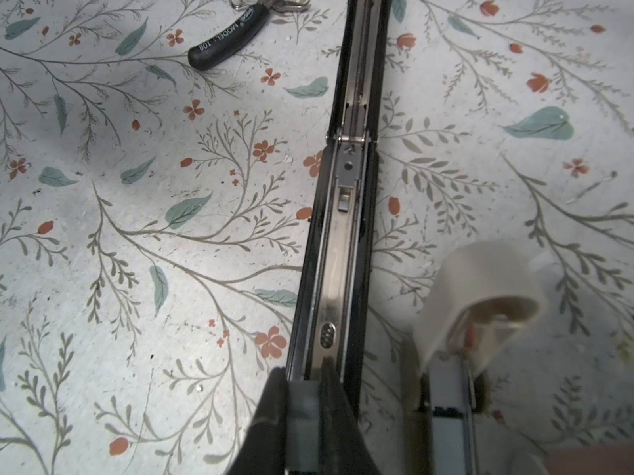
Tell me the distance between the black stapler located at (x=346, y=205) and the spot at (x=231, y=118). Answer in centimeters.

Approx. 10.1 centimeters

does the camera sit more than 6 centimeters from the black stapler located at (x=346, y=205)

Yes

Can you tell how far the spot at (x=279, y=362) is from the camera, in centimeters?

Approx. 13.6 centimeters

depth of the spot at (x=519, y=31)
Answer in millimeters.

Approx. 162 millimeters

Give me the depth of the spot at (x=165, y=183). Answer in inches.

Approx. 6.4 inches

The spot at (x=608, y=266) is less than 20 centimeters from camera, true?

Yes

